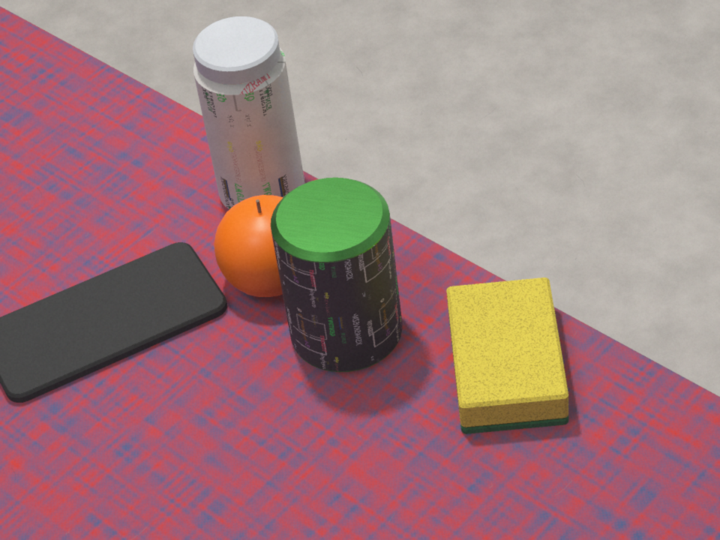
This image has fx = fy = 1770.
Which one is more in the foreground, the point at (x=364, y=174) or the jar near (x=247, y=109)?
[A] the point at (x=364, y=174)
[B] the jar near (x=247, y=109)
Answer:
B
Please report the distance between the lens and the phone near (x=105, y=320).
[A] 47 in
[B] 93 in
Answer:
A
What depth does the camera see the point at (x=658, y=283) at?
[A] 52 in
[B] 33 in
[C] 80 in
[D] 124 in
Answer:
C
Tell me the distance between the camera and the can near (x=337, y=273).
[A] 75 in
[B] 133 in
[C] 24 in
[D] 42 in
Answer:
D
